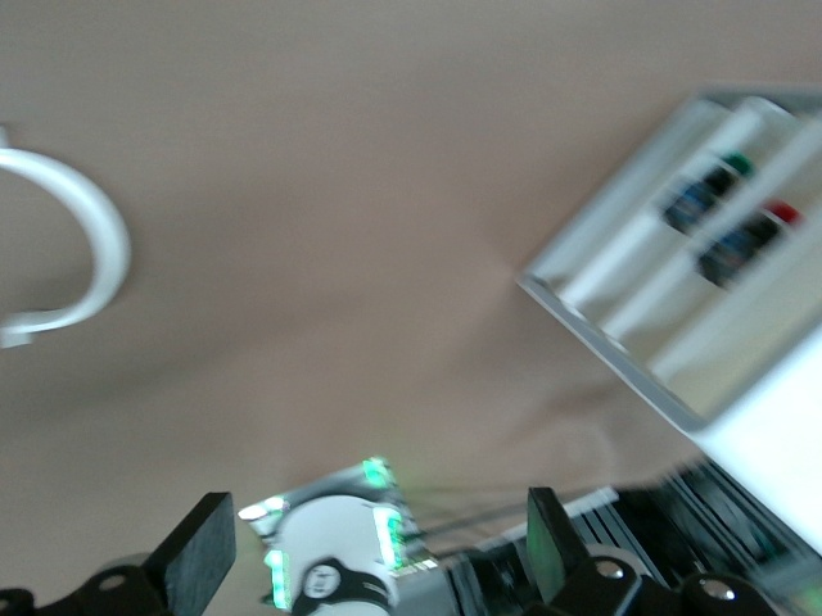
> If I wanted my jaws lined up with the small bottle near (752,236), how far would I slide sideways?
Seen from the wrist camera, the small bottle near (752,236) is offset from the fingertips by 28.9 cm right.
> If I'm looking through this camera, how far away is the small bottle near (752,236)?
The z-distance from the camera to the small bottle near (752,236) is 40.9 cm.
> Measure how far the small bottle near (752,236) sits above or below the gripper's centerline in the wrist view.
Looking through the wrist camera, the vertical separation between the gripper's forward line and the small bottle near (752,236) is 10.4 cm up.
